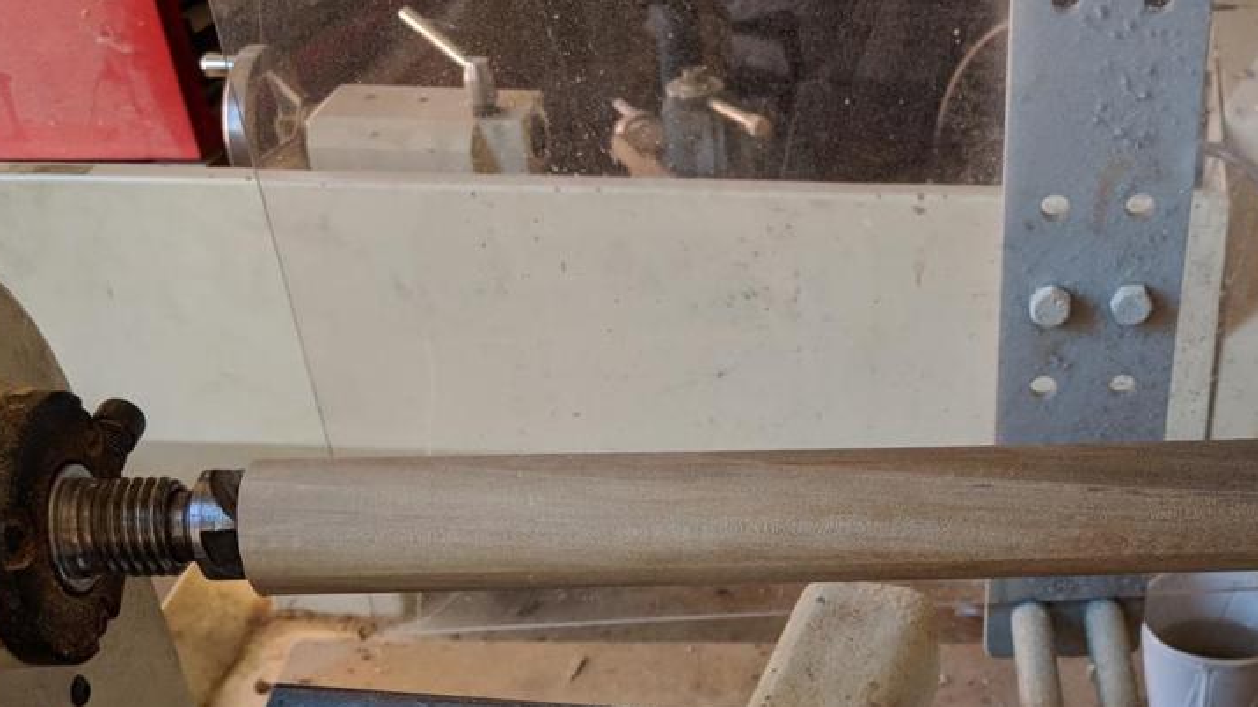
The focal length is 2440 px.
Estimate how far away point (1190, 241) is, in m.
1.20
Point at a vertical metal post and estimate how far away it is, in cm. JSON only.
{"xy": [1093, 190], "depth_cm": 115.8}
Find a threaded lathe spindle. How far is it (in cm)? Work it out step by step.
Pixel: (118, 526)
Edges: (46, 523), (187, 528)
Size in the image = sqrt((187 - 46)^2 + (528 - 523)^2) = 141 px
Real size: about 4.5 cm
Distance from the camera = focal length * real size / size in the image = 2440 * 4.5 / 141 = 77.9 cm
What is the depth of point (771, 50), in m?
1.20
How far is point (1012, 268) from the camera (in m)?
1.19
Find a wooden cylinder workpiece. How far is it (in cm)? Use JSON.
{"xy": [878, 514], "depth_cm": 77.3}
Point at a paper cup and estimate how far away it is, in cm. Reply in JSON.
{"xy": [1216, 658], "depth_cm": 128.0}
